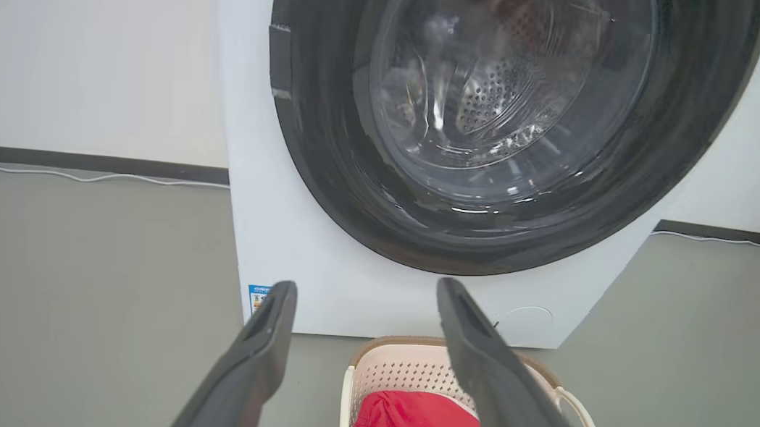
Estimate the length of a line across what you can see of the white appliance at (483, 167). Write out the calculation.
Actual span ≈ 55.2 cm
Endpoints: (230, 167), (690, 167)
Apparent span = 690 - 230 = 460 px
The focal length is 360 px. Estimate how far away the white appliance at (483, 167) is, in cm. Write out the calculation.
Distance from the camera = focal length · actual span / apparent span = 360 · 55.2 / 460 = 43.2 cm
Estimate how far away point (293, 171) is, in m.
0.44
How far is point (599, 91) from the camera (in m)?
0.40
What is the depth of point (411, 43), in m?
0.37
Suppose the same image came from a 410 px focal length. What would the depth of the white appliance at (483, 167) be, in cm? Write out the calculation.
Distance from the camera = focal length · actual span / apparent span = 410 · 55.2 / 460 = 49.2 cm
